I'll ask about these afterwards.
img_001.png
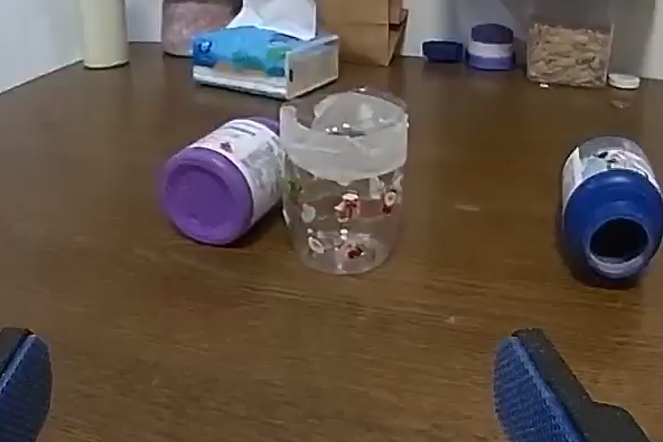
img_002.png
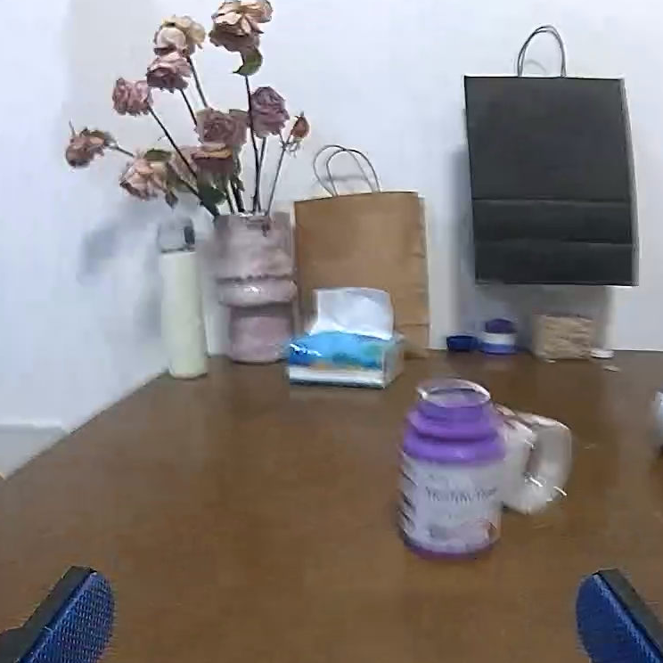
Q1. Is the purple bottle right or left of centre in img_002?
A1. Right.

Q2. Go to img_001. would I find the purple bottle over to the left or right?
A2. Left.

